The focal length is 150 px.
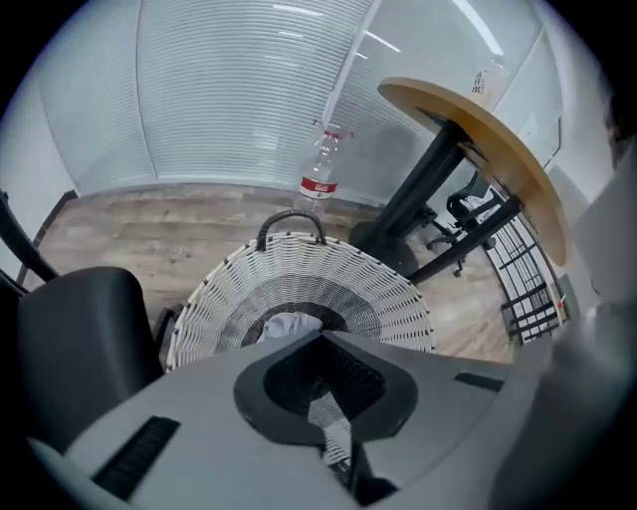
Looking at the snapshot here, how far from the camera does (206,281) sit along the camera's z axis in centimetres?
17.7

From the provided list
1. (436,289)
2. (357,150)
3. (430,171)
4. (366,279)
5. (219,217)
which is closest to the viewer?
(366,279)

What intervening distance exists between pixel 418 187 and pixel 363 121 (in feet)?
1.85

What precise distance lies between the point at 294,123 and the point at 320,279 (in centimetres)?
85.0

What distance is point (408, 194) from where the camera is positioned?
1.731ft

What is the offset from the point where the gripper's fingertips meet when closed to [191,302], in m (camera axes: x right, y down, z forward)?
(-0.177, 0.007, 0.048)

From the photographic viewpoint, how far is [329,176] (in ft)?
2.41

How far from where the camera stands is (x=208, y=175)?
0.80m

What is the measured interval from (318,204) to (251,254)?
691mm

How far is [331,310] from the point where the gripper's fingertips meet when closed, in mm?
387

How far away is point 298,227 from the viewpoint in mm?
853

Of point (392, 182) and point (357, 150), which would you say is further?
point (392, 182)

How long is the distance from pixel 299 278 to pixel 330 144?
2.160 ft

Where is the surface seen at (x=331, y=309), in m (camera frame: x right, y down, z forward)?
(0.039, 0.172, 0.473)

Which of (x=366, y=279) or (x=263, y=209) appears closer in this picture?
(x=366, y=279)

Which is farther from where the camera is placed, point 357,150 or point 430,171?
point 357,150

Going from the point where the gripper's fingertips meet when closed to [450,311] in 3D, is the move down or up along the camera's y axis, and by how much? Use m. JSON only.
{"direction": "down", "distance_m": 0.355}

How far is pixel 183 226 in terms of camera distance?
0.61 meters

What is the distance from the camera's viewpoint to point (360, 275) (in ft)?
1.11

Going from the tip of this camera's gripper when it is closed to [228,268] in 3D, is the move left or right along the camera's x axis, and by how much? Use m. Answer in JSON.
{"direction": "left", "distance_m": 0.148}

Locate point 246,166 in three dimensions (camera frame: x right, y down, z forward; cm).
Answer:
(-47.1, -57.6, 82.2)

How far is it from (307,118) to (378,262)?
0.86m

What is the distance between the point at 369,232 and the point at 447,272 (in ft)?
3.28

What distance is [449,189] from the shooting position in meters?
1.06

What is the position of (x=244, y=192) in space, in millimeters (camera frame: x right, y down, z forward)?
(-490, -415, 871)

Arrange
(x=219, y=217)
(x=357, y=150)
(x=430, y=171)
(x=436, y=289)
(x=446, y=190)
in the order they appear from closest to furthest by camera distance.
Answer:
(x=430, y=171) → (x=219, y=217) → (x=357, y=150) → (x=436, y=289) → (x=446, y=190)

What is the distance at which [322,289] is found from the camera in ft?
1.37
